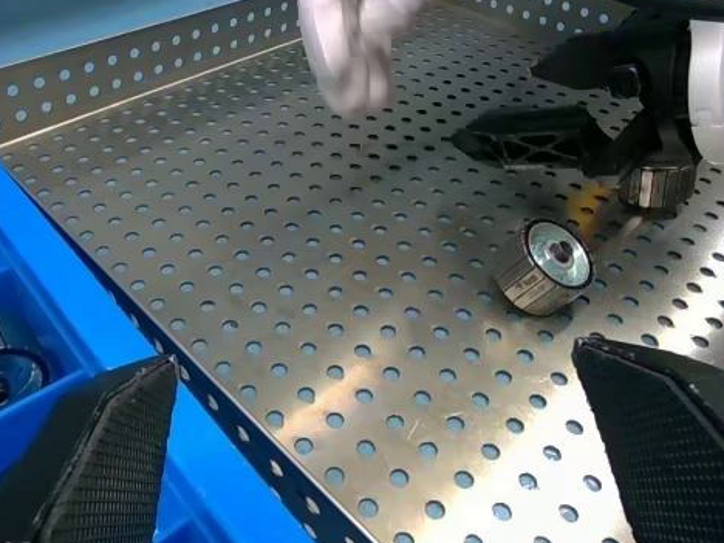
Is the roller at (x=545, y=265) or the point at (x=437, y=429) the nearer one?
The point at (x=437, y=429).
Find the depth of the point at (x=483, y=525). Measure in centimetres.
19.5cm.
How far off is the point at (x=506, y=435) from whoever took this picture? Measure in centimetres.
22.2cm.
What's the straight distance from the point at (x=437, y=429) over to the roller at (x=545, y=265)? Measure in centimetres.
9.1cm.
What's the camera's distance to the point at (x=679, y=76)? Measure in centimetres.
25.7cm.
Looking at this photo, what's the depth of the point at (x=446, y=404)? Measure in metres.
0.229m.
